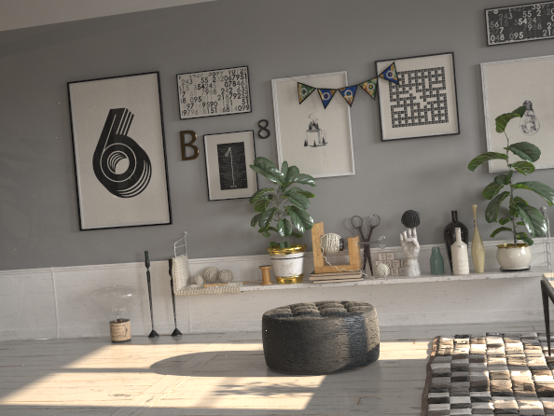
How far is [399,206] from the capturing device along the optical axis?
6244 millimetres

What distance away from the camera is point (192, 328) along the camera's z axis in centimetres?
665

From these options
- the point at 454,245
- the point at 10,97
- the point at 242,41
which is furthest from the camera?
the point at 10,97

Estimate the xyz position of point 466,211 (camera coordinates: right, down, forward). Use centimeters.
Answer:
(140, 2, 614)

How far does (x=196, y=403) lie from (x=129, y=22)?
11.3ft

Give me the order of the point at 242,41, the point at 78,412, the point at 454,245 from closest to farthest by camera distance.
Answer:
1. the point at 78,412
2. the point at 454,245
3. the point at 242,41

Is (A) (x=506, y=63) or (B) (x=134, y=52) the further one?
(B) (x=134, y=52)

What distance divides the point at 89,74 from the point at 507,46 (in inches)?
130

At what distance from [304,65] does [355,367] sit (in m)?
2.50

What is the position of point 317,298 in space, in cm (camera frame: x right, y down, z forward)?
(31, 70, 642)

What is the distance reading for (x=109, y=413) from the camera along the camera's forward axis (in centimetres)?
442

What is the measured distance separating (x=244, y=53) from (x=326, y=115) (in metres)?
0.82

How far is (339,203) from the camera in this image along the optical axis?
634 cm

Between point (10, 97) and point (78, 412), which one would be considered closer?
point (78, 412)

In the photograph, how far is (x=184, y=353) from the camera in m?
5.83

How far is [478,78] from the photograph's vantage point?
6.07 metres

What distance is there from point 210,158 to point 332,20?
142cm

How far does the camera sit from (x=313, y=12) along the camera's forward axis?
6.31 meters

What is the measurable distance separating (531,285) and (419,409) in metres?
2.34

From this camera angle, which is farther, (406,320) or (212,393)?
(406,320)

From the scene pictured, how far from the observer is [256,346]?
591 centimetres

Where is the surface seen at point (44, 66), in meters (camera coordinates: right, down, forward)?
(-1.95, -1.18, 6.83)

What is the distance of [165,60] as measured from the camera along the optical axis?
6.59 m
